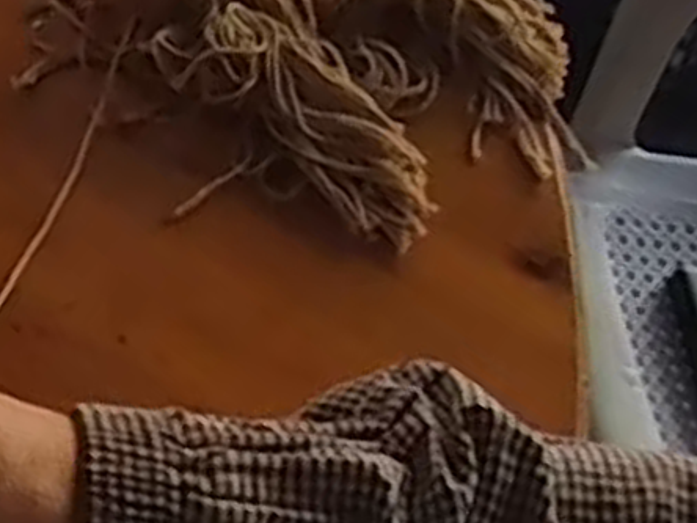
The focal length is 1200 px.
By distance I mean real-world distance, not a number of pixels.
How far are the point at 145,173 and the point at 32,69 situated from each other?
7.8cm

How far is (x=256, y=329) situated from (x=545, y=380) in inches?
4.48

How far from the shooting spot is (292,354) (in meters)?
0.46

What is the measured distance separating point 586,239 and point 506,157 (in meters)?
0.45

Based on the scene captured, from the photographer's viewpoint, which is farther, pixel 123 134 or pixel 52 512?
pixel 123 134

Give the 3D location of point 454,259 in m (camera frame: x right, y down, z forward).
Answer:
(0.043, -0.001, 0.495)

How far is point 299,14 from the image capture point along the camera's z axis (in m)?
0.55

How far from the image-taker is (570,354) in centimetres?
47.5

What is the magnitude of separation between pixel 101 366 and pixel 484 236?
0.549 feet

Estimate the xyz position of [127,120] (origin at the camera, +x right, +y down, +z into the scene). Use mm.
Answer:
(-96, -62, 525)

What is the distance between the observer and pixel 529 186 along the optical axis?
530 mm

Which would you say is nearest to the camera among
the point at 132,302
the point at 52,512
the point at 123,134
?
the point at 52,512

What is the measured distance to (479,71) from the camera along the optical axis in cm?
55.9

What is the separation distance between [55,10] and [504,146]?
0.22 metres

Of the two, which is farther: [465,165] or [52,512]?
[465,165]

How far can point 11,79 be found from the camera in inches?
21.06

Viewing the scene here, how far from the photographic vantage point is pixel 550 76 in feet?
1.84

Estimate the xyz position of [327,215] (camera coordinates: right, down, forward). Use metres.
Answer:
(-0.009, -0.019, 0.505)

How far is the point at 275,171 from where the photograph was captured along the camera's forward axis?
0.52 meters

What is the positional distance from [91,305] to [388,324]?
0.385ft

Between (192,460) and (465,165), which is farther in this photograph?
(465,165)

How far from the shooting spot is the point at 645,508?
0.36 meters

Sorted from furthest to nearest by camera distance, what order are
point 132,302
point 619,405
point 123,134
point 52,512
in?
point 619,405 > point 123,134 > point 132,302 > point 52,512
